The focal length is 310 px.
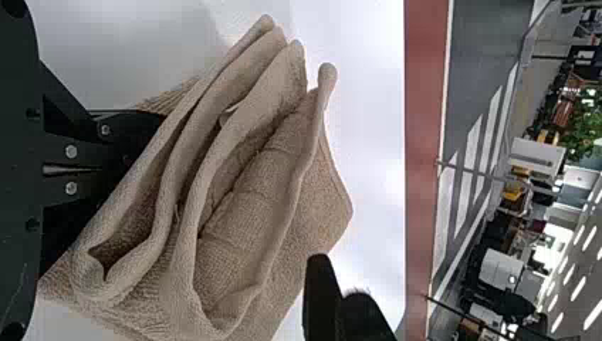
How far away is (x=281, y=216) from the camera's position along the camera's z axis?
0.682ft
